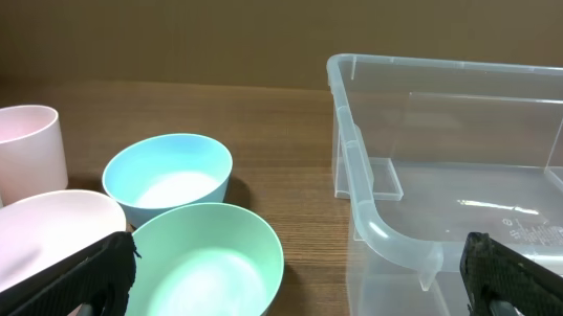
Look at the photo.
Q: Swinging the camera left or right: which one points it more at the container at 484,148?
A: right
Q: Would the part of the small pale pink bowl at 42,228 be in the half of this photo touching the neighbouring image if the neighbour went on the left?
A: yes
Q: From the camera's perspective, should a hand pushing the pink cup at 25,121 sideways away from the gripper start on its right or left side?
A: right
